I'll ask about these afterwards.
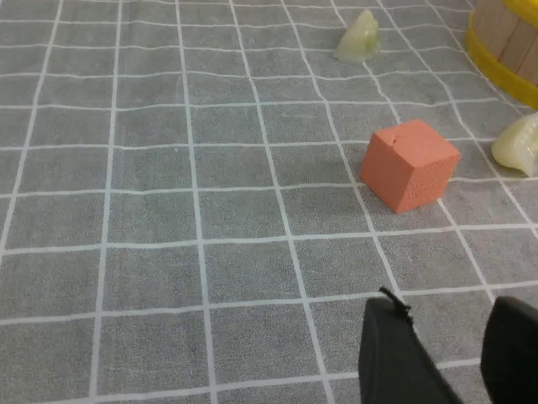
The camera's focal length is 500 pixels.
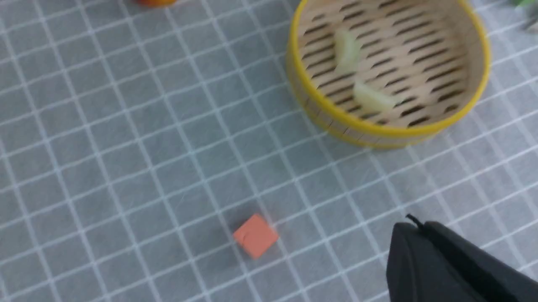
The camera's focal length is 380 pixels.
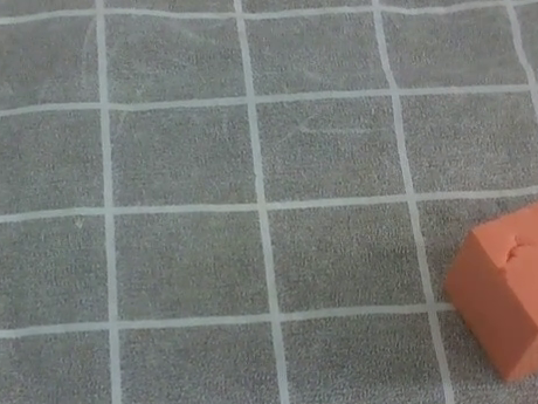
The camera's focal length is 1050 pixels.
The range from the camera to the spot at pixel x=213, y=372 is 0.30 m.
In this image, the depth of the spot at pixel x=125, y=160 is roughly 0.34 m.
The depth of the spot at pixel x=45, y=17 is 0.37 m.
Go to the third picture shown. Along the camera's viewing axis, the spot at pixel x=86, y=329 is 0.31 m out.
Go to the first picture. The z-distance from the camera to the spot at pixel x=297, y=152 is 0.33 m.
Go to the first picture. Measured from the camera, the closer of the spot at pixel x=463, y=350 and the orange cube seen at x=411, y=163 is the spot at pixel x=463, y=350.
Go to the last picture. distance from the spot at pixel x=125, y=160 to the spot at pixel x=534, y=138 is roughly 0.14 m
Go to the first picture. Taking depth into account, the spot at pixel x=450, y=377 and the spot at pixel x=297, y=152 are 0.16 m apart.
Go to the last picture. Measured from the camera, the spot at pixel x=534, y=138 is 0.36 m away.
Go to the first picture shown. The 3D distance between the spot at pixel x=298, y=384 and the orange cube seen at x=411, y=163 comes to 0.13 m.
